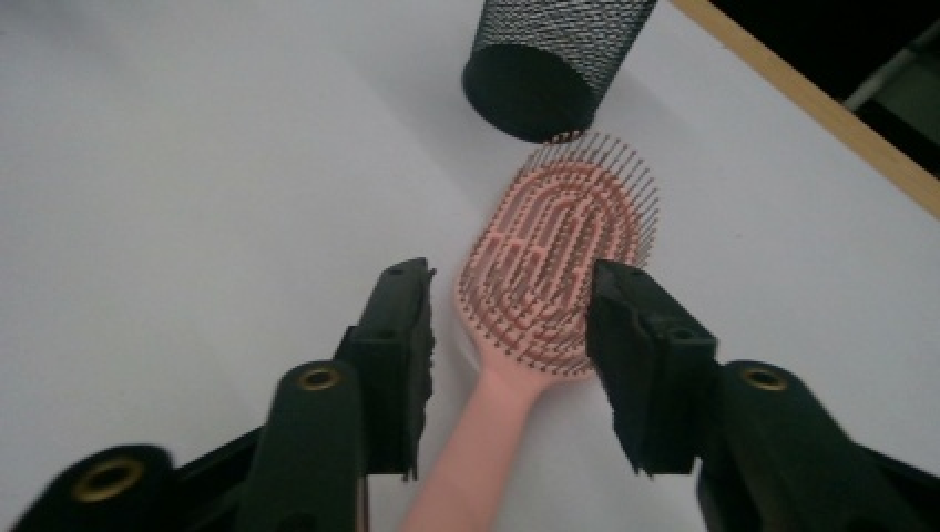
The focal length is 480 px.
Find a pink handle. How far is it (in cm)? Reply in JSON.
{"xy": [455, 506], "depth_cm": 13.9}
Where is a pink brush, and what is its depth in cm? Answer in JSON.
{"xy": [575, 216], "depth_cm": 23.1}
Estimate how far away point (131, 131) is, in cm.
21.1
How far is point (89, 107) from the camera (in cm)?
21.3
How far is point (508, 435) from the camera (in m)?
0.15
